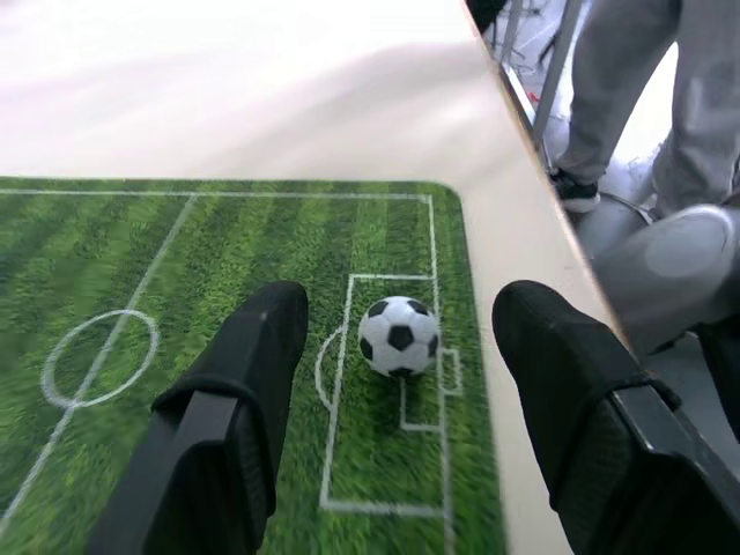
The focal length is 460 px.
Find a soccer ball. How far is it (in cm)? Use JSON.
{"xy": [399, 330], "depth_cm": 12.2}
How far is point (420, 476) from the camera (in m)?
0.113
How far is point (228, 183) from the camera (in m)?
0.216
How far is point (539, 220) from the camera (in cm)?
18.5
